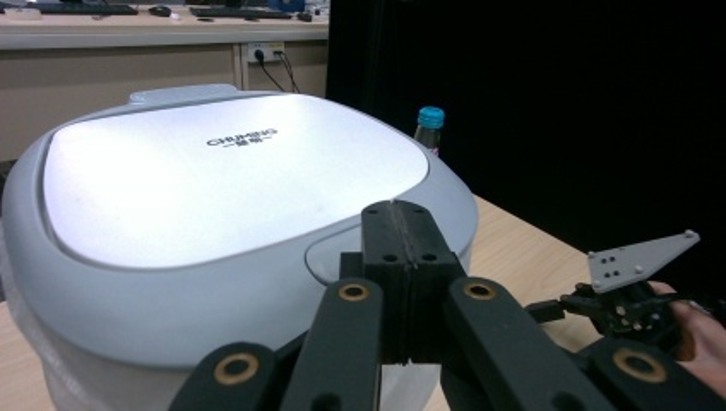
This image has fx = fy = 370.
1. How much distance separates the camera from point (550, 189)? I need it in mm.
around 958 millimeters
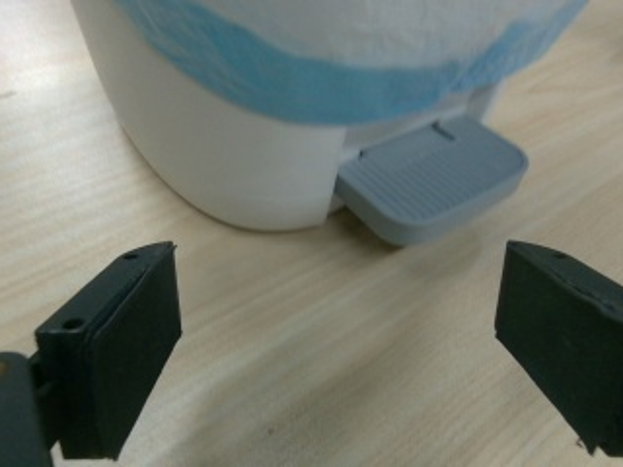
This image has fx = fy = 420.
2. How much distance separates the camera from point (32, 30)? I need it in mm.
around 258 millimeters
